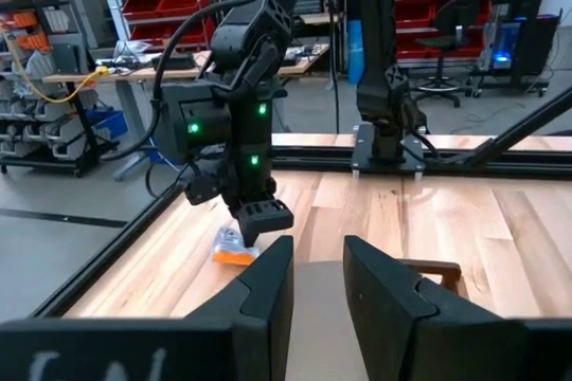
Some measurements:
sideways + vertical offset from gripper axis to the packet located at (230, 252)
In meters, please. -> 0.089 left, 0.173 down
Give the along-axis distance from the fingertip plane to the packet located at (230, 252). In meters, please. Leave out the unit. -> 0.303
